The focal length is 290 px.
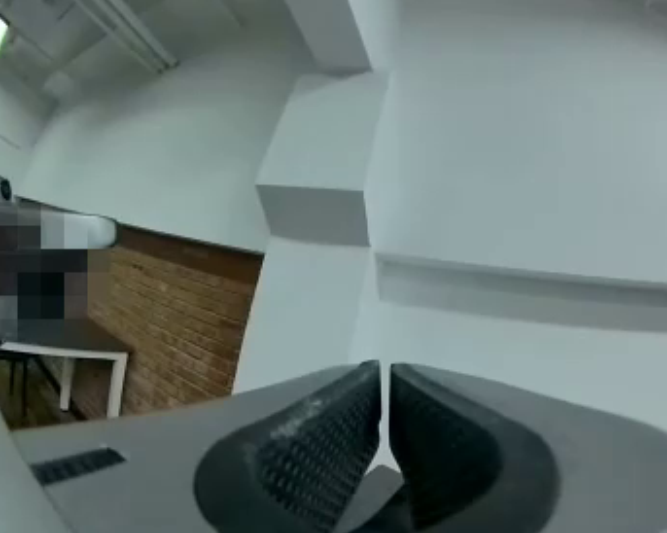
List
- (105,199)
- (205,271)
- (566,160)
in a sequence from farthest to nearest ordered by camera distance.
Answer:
(105,199), (205,271), (566,160)

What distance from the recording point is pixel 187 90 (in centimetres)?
189.2

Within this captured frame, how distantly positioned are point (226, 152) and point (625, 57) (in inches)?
83.39

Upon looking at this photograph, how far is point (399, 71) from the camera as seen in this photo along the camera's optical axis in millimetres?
1168

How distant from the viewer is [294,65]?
150.3cm

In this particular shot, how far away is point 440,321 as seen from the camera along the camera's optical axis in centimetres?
101.8

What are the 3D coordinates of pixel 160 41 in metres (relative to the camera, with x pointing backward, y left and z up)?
(-2.193, 1.777, 2.062)

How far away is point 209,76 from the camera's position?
6.012 ft

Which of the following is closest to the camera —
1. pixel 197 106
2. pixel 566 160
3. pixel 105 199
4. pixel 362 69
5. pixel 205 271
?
pixel 566 160

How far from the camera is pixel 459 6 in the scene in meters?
1.145

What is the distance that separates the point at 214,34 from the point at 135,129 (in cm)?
107.1

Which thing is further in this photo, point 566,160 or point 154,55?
point 154,55

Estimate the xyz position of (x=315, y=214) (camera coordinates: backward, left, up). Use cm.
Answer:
(-100.2, 6.2, 17.5)

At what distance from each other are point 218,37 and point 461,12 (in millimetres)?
1977

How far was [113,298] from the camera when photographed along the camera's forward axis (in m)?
1.858

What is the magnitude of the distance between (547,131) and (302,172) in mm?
939

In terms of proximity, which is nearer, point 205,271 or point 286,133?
point 286,133

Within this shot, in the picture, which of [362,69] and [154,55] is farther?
[154,55]

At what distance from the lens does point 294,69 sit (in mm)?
1492

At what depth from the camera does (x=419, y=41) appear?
1175 millimetres

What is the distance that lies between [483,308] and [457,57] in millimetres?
1136

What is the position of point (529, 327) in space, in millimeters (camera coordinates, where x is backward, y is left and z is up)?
(-889, -667, -236)

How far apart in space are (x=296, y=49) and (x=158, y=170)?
3.847 feet
